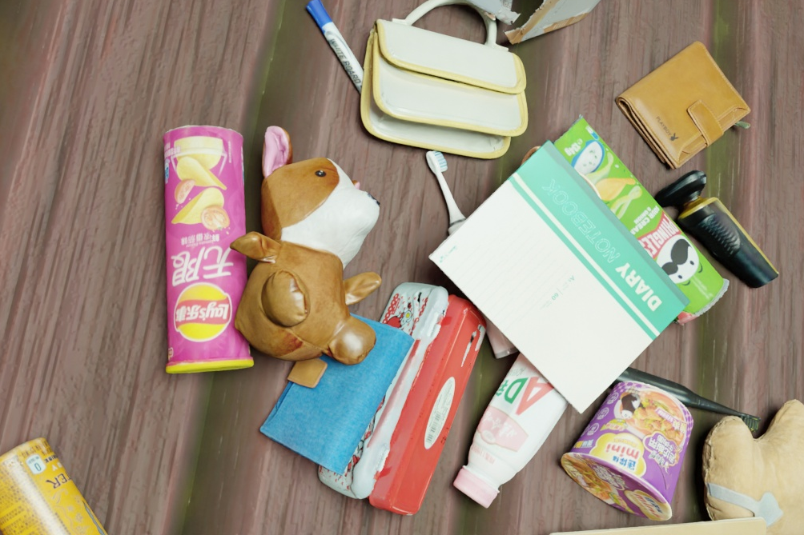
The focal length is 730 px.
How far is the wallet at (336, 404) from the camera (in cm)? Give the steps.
Edge pixels: (375, 320), (301, 456)
Real size ≈ 13.7 cm
Size in pixels = sqrt((375 - 301)^2 + (456 - 320)^2) = 155 px
Depth = focal length * real size / size in pixels = 730 * 13.7 / 155 = 64.5 cm
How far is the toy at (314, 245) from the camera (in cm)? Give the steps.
Edge pixels: (281, 128), (275, 358)
Real size ≈ 20.0 cm
Size in pixels = sqrt((281 - 275)^2 + (358 - 128)^2) = 230 px
Depth = focal length * real size / size in pixels = 730 * 20.0 / 230 = 63.5 cm
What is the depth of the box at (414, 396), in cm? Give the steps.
Edge pixels: (446, 290), (358, 500)
Real size ≈ 21.0 cm
Size in pixels = sqrt((446 - 358)^2 + (500 - 290)^2) = 228 px
Depth = focal length * real size / size in pixels = 730 * 21.0 / 228 = 67.2 cm
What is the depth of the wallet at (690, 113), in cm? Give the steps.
Edge pixels: (641, 136), (725, 76)
Real size ≈ 11.9 cm
Size in pixels = sqrt((725 - 641)^2 + (136 - 76)^2) = 103 px
Depth = focal length * real size / size in pixels = 730 * 11.9 / 103 = 84.3 cm
